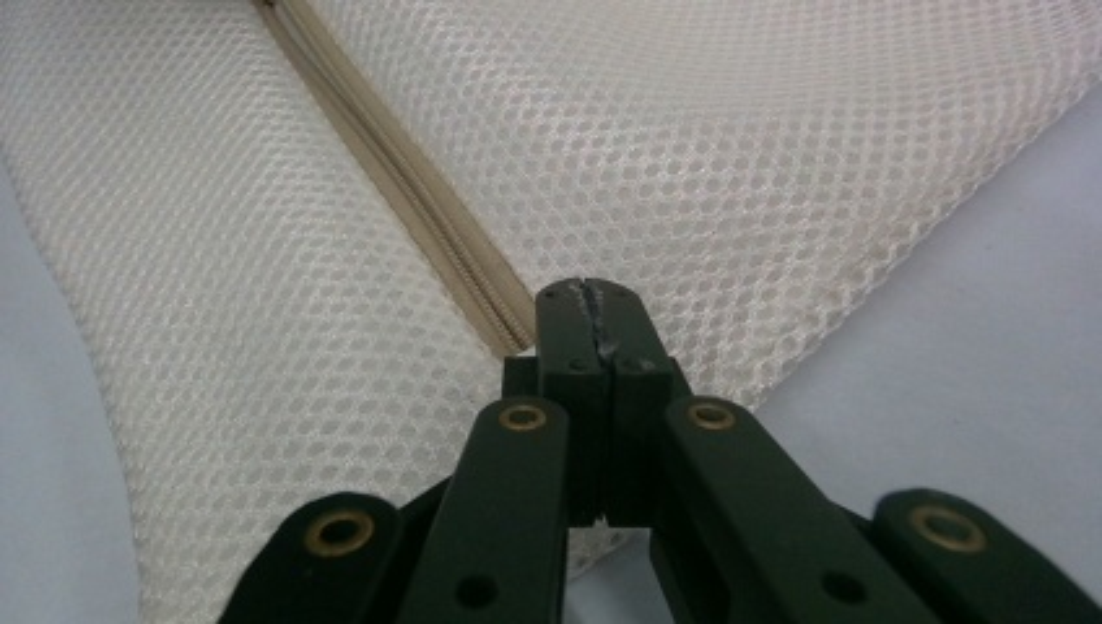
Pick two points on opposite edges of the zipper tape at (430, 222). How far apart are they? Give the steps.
True size ≈ 1.3 cm
Opposite edges: (377, 184), (421, 153)
Apparent size = √((421 − 377)² + (184 − 153)²) = 54 px
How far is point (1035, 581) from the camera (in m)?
0.05
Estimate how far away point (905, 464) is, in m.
0.10
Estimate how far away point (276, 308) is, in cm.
10.7
